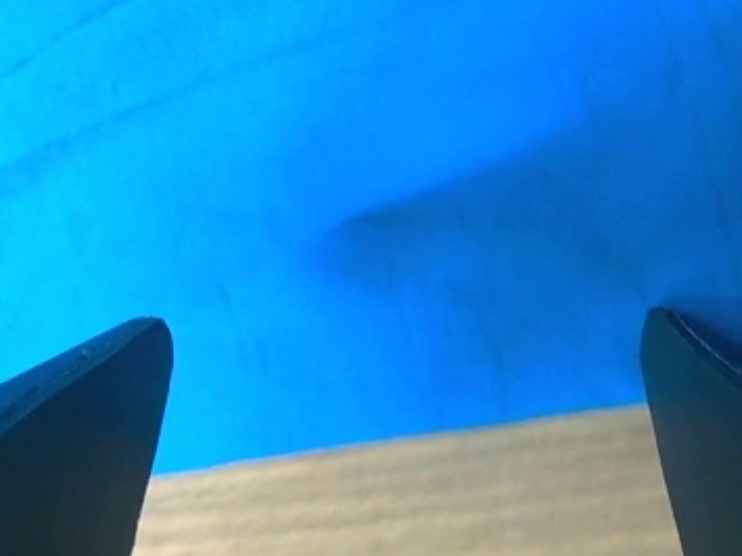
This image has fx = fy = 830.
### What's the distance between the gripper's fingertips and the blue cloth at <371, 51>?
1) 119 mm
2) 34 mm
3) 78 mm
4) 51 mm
4) 51 mm

